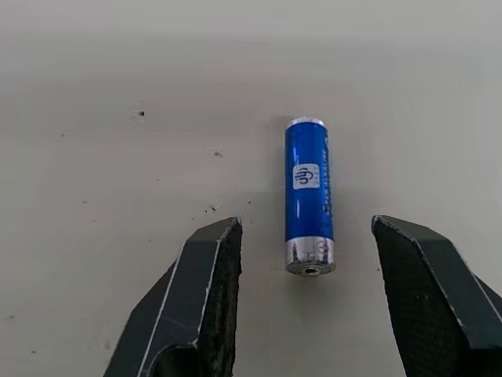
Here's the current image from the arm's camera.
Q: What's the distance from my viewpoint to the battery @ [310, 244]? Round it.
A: About 11 centimeters.
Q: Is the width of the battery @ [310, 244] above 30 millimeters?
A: No.
